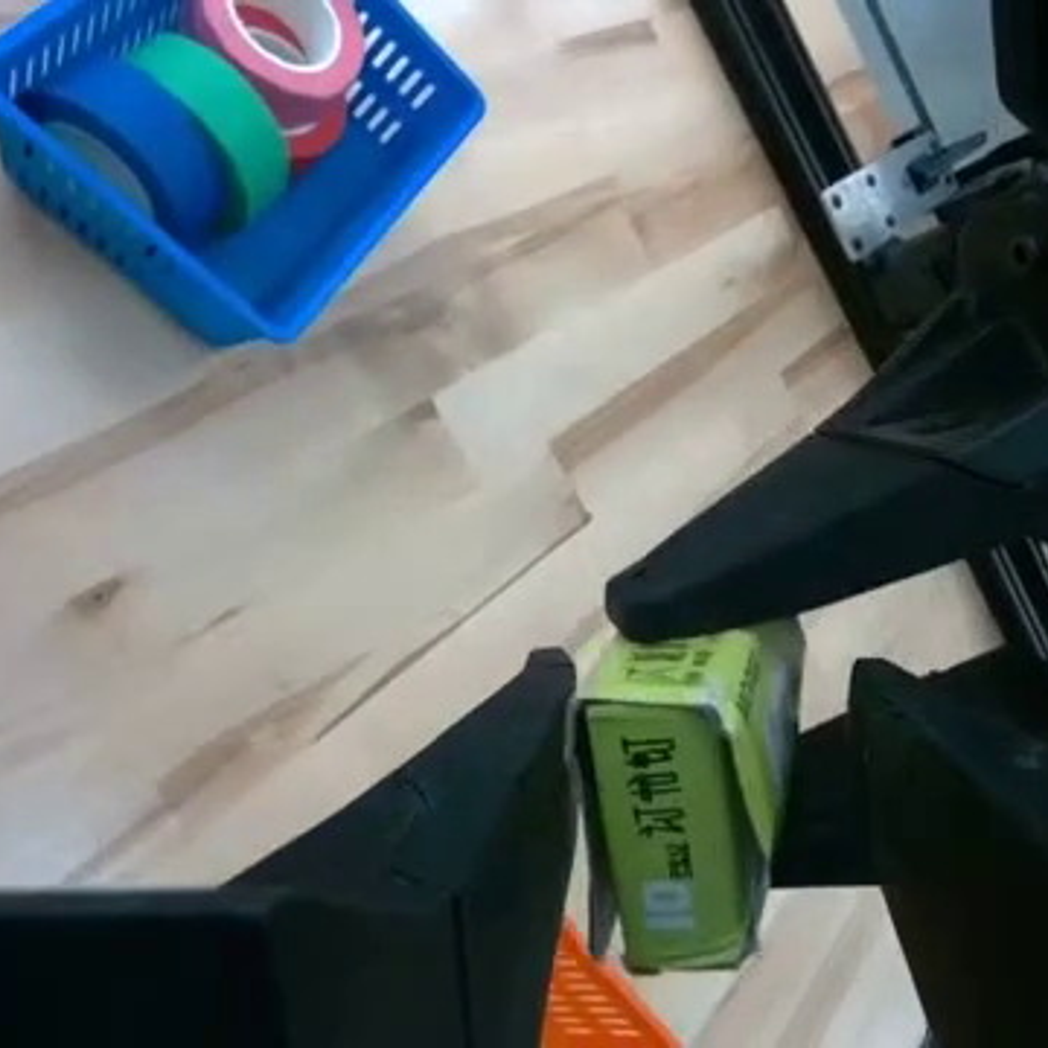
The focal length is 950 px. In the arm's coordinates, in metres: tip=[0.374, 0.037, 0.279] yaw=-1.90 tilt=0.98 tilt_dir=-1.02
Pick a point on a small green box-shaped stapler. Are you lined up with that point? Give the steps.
Small green box-shaped stapler: at (685, 793)
Where the gripper would land if lowered straight down: (718, 702)
Gap right in the picture ≈ -0.021 m
Gap up in the picture ≈ -0.012 m
Picture right, in the arm's axes = (cos(yaw), sin(yaw)) = (cos(-1.90), sin(-1.90)) = (-0.323, -0.946)
Picture up, in the arm's axes = (-sin(yaw), cos(yaw)) = (0.946, -0.323)
Move = gap right * picture right + gap up * picture up = -0.021 * (-0.323, -0.946) + (-0.012) * (0.946, -0.323) = (-0.005, 0.024) m
Target = tip + move = (0.374, 0.037) + (-0.005, 0.024) = (0.369, 0.061) m
Length of the move = sqrt((-0.005)^2 + 0.024^2) = 0.025 m
Lined up (within 0.02 m)? 0.025 >= 0.02, so no
